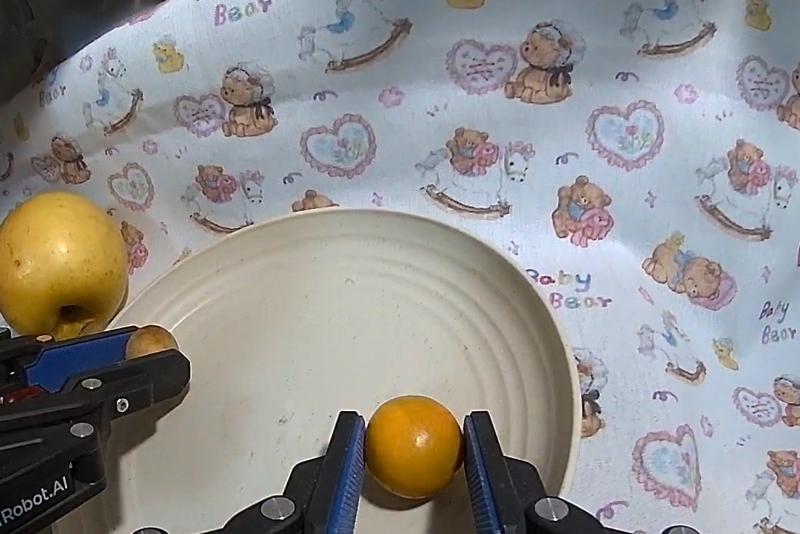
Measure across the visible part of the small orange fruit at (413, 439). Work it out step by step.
True size ≈ 3.0 cm
Edge pixels: (413, 395), (413, 501)
Size in the image = 501 - 395 = 106 px
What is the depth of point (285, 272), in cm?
20.0
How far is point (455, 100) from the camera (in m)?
0.173
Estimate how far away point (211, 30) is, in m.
0.148
